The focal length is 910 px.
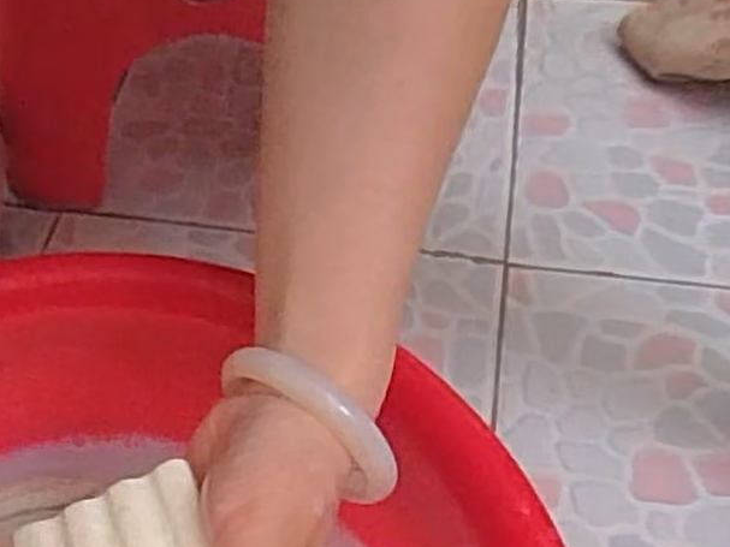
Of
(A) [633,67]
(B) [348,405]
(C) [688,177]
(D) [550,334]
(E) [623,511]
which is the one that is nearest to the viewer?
(B) [348,405]

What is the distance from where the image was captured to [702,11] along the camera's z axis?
0.688 m

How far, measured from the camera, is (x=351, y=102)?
11.90 inches

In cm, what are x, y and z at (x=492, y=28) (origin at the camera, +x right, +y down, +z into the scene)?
(4.1, -8.1, 32.5)

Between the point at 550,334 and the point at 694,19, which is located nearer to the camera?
the point at 550,334

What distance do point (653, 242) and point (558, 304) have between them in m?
0.081

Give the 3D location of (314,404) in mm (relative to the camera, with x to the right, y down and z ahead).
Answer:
(-16, 42, 287)

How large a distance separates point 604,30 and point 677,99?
0.263 feet

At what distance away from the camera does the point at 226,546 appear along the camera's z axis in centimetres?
24.3

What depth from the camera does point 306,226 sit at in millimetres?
304

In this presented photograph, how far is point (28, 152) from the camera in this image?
0.582 m

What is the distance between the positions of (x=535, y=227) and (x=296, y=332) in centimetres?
33.8

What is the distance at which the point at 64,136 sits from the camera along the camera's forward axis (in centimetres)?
57.4

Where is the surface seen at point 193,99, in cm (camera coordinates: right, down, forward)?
(-12.8, -12.7, 68.2)

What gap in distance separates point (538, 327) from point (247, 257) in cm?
18.4

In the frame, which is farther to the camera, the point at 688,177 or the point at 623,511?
the point at 688,177

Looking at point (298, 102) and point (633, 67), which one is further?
point (633, 67)

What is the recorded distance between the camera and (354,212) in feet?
0.988

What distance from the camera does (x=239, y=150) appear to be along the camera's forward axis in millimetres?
652

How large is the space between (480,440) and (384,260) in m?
0.086

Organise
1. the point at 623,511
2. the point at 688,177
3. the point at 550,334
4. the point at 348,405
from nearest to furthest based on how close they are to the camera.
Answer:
the point at 348,405
the point at 623,511
the point at 550,334
the point at 688,177

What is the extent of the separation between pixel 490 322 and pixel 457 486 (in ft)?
0.726

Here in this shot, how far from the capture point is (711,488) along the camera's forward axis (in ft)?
1.594
